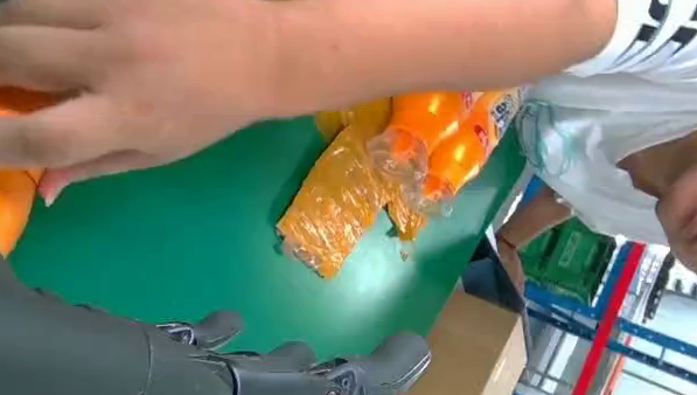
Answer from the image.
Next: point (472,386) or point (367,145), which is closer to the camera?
point (367,145)
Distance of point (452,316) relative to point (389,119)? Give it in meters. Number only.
0.412
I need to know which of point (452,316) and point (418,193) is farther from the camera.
point (452,316)
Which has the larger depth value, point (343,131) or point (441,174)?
point (441,174)
